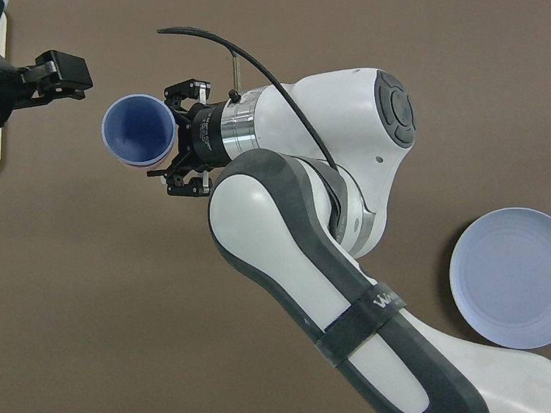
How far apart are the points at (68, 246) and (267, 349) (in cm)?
36.9
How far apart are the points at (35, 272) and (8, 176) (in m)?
0.168
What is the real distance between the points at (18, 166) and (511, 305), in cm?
84.8
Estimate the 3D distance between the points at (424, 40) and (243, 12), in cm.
32.2
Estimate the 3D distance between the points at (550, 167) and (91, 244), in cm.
78.5
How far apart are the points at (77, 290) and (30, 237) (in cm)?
11.9
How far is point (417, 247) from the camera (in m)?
0.845
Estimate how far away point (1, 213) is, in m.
0.844
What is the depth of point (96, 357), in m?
0.817
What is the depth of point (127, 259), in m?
0.842
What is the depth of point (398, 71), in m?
0.881
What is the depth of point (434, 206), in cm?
84.9
